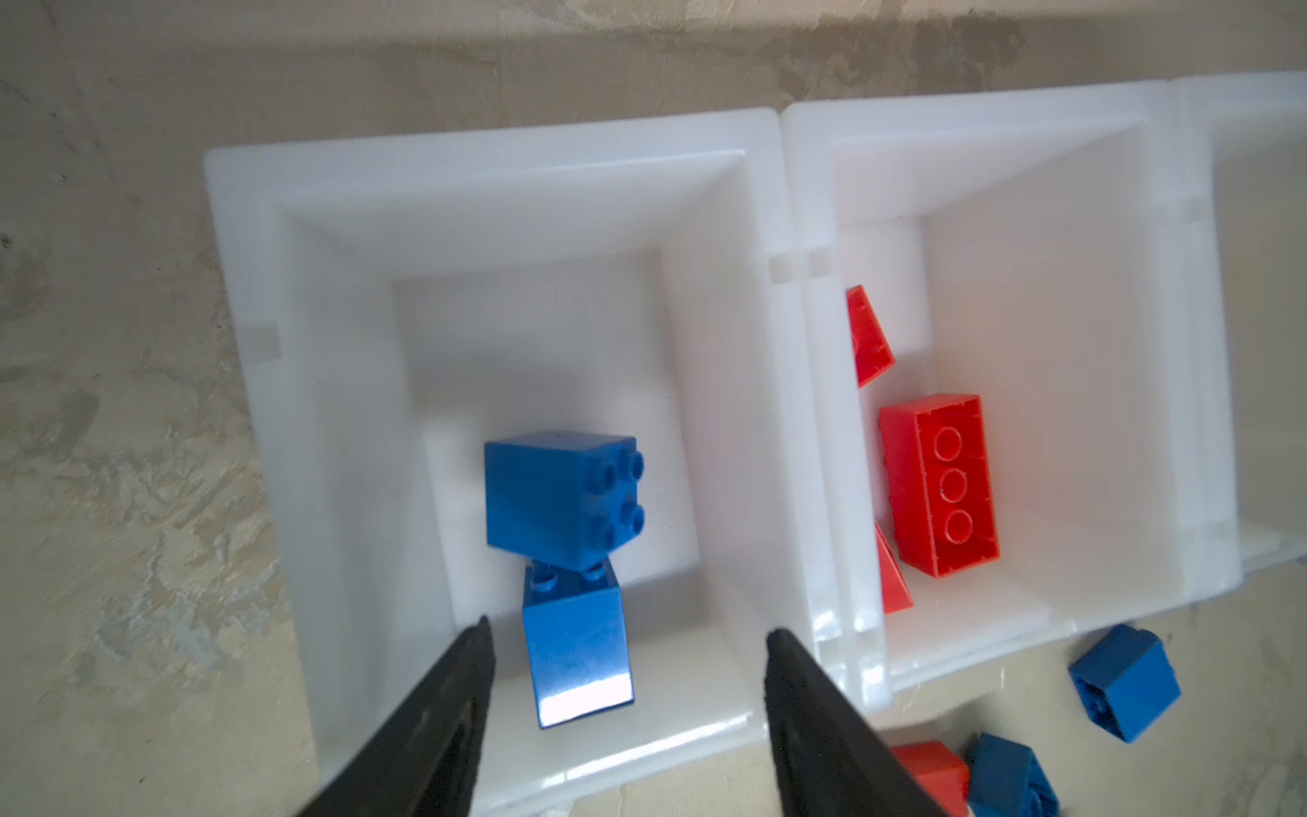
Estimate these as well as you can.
Input: Of right or left, which half of the picture contains the red lego at pixel <932, 432>?
Output: right
Input: In image coordinates where y increases downward, which object has the smaller y value: the red lego at pixel <932, 432> or the blue lego at pixel <1123, 676>?
Output: the red lego
Input: Hit the blue lego at pixel <1123, 676> from its left side, as seen in the image: would it move toward the picture's middle?
Output: no
